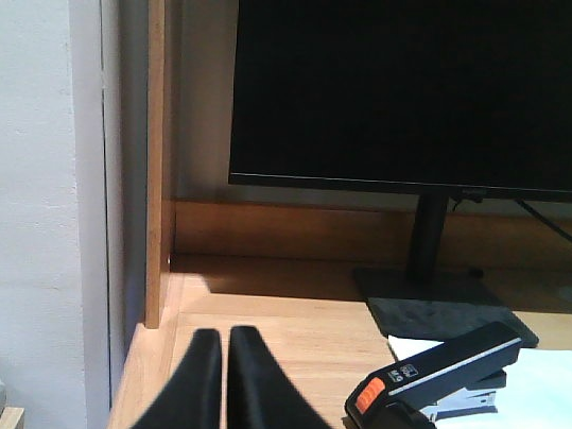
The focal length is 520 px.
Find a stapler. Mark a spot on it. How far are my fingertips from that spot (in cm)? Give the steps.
Where the fingertips would meet: pixel (222, 366), depth ≈ 12.0 cm
Stapler: pixel (452, 379), depth ≈ 42.6 cm
Forward = object depth - fingertip depth = 42.6 - 12.0 = 30.6 cm
Right of the fingertips ≈ 18.7 cm
Down from the fingertips ≈ 8.6 cm
Total distance = √(forward² + right² + down²) = √(30.6² + 18.7² + 8.6²) = 36.9 cm
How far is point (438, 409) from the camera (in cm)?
43.8
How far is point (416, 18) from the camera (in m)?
0.521
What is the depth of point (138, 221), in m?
0.767
